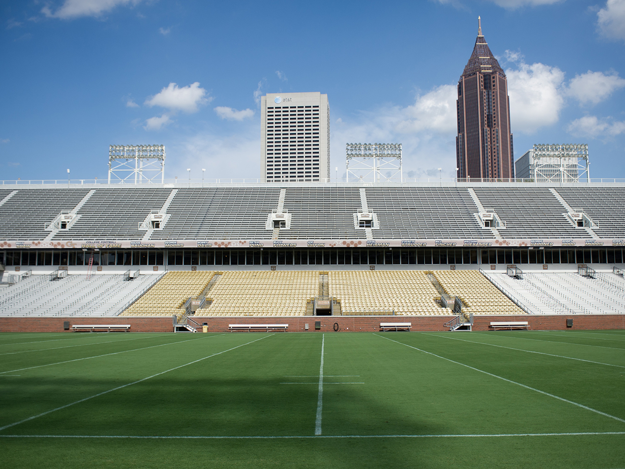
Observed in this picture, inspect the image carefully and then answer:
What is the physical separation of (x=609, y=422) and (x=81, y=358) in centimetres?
1663

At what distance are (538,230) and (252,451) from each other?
4715cm

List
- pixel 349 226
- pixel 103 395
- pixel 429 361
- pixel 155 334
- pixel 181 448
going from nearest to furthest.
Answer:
pixel 181 448 → pixel 103 395 → pixel 429 361 → pixel 155 334 → pixel 349 226

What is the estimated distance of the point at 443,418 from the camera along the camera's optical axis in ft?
26.7

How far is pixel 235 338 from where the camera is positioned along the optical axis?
88.5ft

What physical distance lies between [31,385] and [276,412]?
23.0ft

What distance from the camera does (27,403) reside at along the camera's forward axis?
952 centimetres

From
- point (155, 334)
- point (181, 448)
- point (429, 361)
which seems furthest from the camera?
point (155, 334)

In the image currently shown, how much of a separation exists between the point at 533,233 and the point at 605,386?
1545 inches

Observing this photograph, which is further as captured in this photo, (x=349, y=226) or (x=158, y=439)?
(x=349, y=226)

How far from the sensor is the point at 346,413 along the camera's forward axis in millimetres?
8505

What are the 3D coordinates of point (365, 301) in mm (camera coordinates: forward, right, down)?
(39105, 4690, 5988)

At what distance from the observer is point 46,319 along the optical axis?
36360mm

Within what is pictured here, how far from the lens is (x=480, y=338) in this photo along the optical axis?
25.2 metres

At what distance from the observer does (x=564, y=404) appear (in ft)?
28.9

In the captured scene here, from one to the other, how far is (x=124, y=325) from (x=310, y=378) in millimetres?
28065

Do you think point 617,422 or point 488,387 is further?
point 488,387

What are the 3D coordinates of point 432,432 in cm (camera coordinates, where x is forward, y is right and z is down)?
(730, 200, 330)

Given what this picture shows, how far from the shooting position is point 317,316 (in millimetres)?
35506

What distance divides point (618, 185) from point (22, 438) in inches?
2574

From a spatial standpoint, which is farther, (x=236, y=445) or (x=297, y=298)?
(x=297, y=298)

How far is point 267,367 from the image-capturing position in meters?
14.1

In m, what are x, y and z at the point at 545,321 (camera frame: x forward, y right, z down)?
(34.57, 18.56, 6.98)
